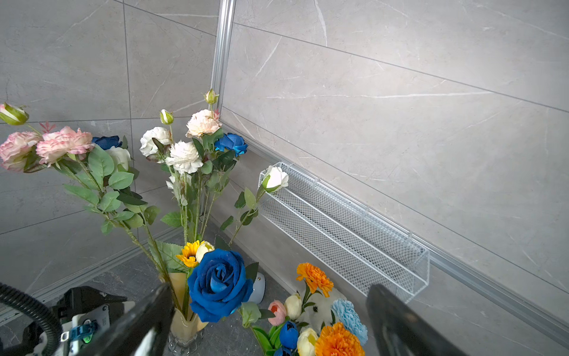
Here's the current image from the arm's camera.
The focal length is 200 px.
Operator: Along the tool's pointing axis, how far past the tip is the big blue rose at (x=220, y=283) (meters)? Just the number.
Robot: 0.081
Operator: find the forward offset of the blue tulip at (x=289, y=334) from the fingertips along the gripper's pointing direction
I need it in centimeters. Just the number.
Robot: 12.5
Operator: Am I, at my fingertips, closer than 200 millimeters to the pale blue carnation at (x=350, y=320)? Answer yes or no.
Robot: no
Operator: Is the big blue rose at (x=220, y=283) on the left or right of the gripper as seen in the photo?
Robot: left
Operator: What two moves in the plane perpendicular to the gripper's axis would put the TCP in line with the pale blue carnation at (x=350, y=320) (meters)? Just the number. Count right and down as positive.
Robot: 0.127, 0.262
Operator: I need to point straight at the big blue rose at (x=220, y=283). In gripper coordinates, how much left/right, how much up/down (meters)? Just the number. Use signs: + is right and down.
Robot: -0.059, 0.102
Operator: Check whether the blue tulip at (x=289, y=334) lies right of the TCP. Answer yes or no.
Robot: yes
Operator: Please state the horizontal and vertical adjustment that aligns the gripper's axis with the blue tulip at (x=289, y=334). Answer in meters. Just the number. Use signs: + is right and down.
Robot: 0.024, 0.274
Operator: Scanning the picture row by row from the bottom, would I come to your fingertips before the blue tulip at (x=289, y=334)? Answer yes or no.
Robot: no
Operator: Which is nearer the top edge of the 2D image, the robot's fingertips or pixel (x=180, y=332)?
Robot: the robot's fingertips
